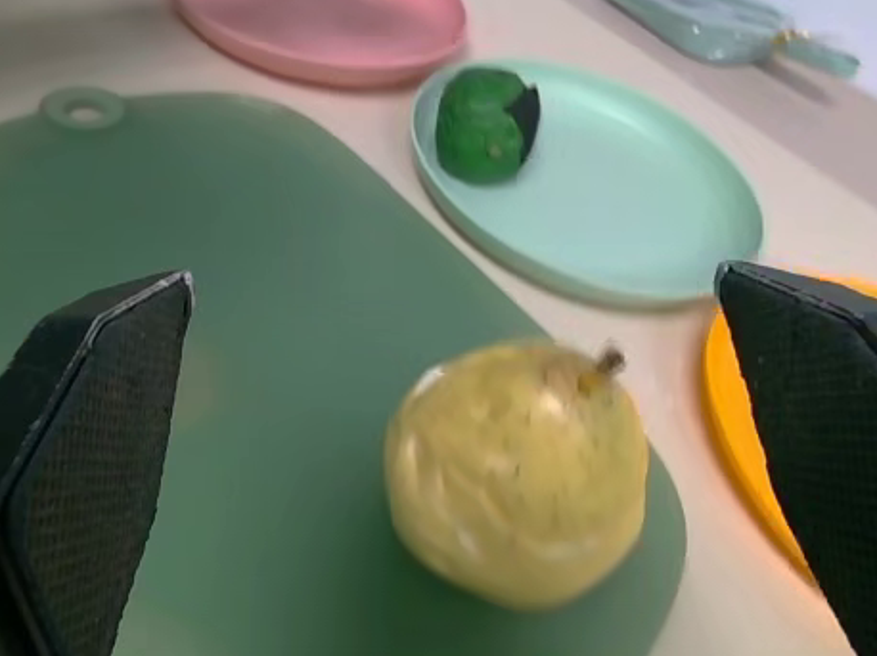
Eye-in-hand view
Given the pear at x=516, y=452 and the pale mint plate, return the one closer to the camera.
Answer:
the pear
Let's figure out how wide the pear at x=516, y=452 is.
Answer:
6.9 centimetres
